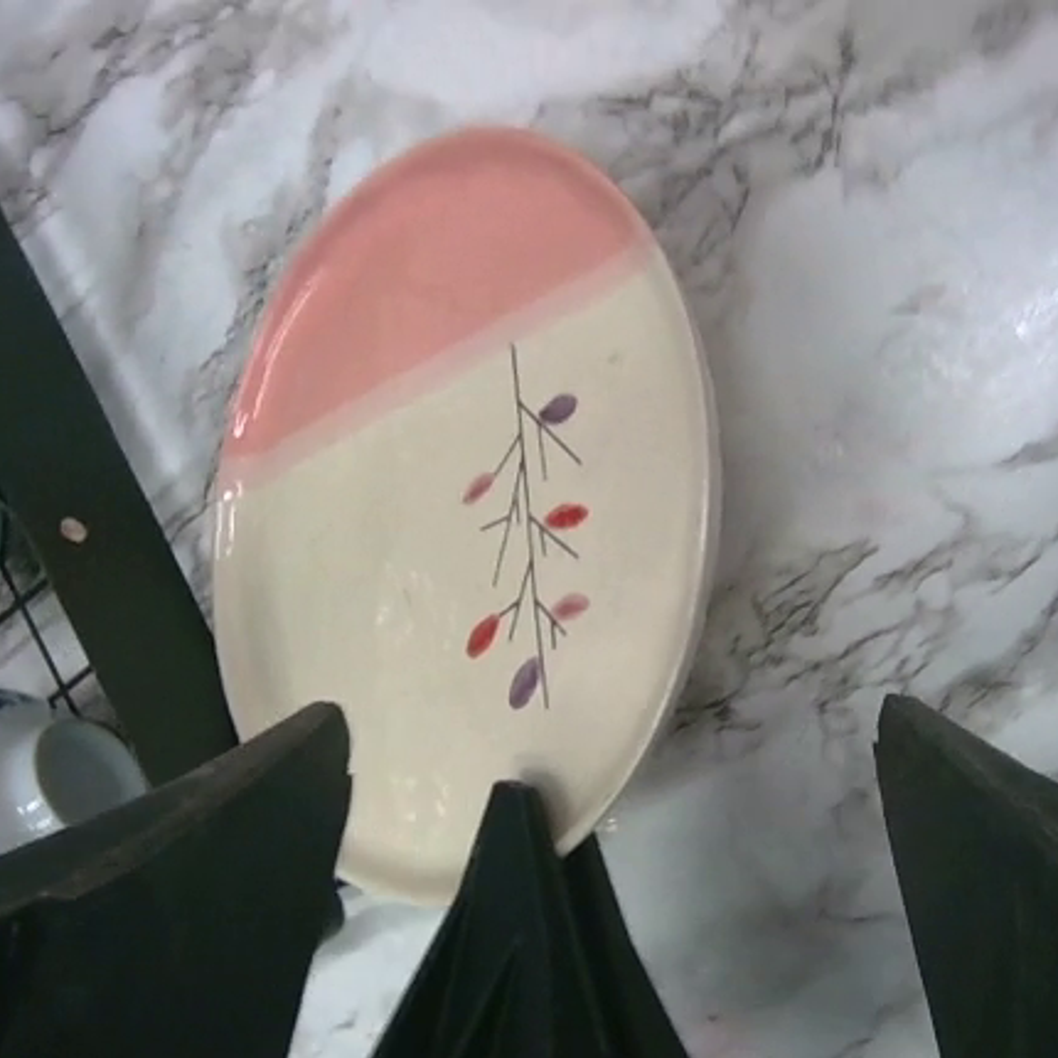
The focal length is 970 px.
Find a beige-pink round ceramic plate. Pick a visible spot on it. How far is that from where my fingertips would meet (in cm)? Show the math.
Where the fingertips would meet: at (614, 723), depth ≈ 14.9 cm
Beige-pink round ceramic plate: at (468, 485), depth ≈ 26.1 cm
Forward = object depth - fingertip depth = 26.1 - 14.9 = 11.2 cm
Right of the fingertips ≈ -4.4 cm
Down from the fingertips ≈ -4.9 cm
Total distance = sqrt(forward^2 + right^2 + down^2) = sqrt(11.2^2 + (-4.4)^2 + (-4.9)^2) = 13.0 cm
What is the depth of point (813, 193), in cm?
26.6
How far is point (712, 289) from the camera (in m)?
0.278
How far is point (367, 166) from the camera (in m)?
0.312
